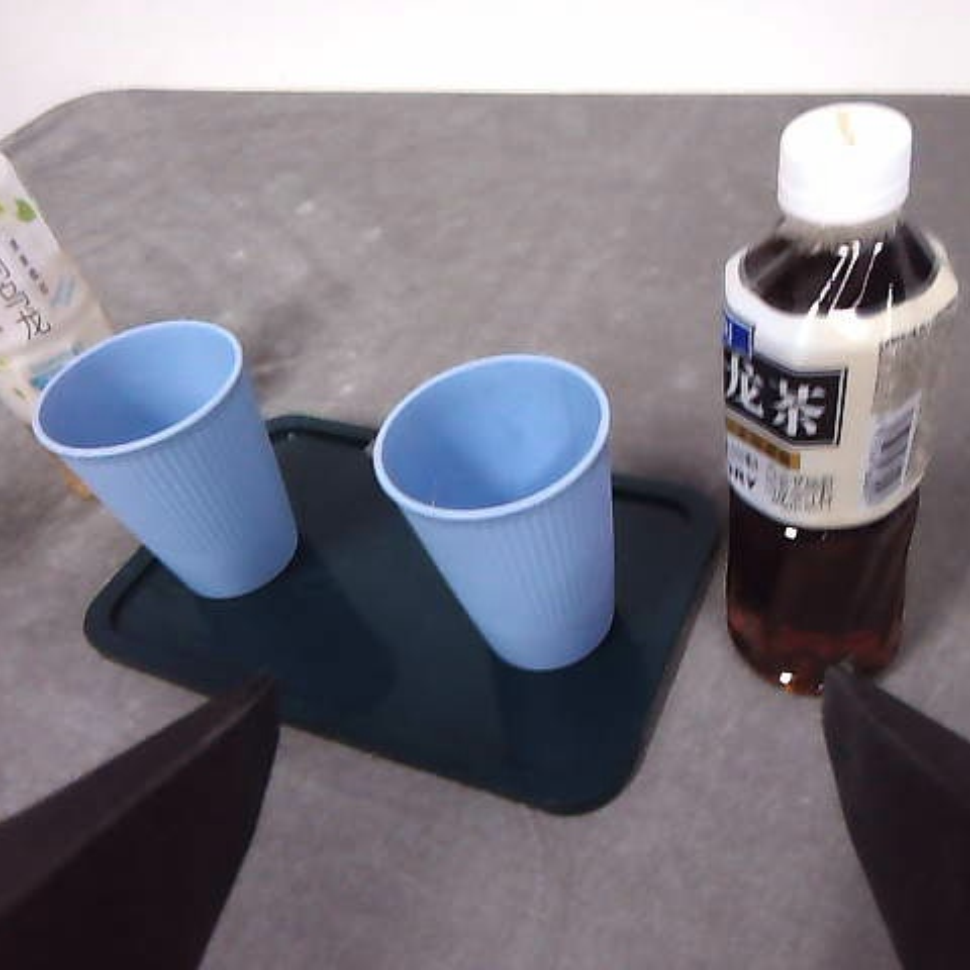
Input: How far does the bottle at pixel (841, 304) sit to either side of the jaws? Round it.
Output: right 7 cm
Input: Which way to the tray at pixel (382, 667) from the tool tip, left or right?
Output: left
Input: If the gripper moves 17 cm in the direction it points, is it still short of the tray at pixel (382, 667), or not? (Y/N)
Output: Y
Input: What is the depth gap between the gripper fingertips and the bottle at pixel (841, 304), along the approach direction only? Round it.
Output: about 12 cm
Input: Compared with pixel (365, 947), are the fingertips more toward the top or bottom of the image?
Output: top
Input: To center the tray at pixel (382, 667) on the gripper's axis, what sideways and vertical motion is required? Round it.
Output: left 7 cm, down 14 cm
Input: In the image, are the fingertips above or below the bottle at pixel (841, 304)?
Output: below
